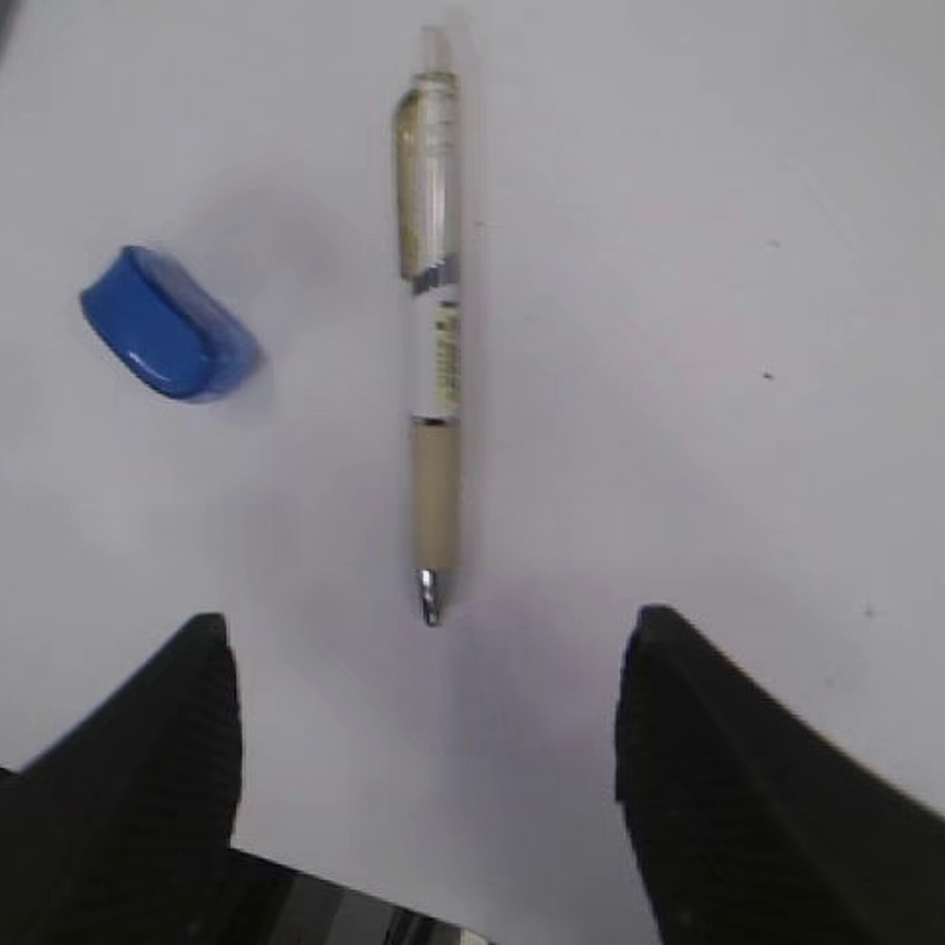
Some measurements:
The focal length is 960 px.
[INFO] the blue sharpener located at [168, 323] left-right offset relative to the gripper: 5.5 centimetres to the left
[INFO] the beige pen located at [430, 373] depth (from camera): 24.2 centimetres
[INFO] vertical aim offset for the blue sharpener located at [168, 323], gripper frame: 0.7 centimetres up
[INFO] the beige pen located at [430, 373] lateral offset from jaws: 0.4 centimetres to the right
[INFO] the blue sharpener located at [168, 323] depth along approach from the fingertips: 10.8 centimetres
